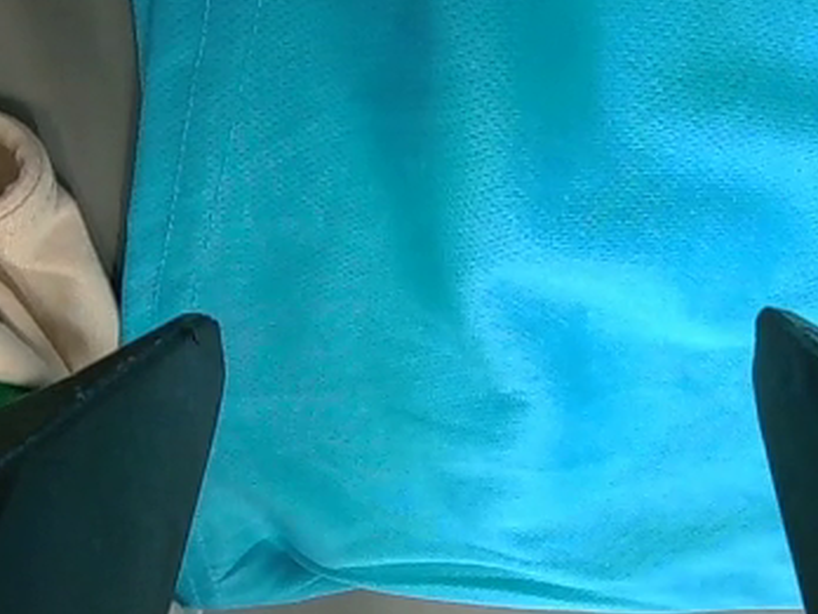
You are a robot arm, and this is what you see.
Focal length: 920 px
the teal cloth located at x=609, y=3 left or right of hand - right
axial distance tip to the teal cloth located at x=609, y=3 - 5.9 centimeters
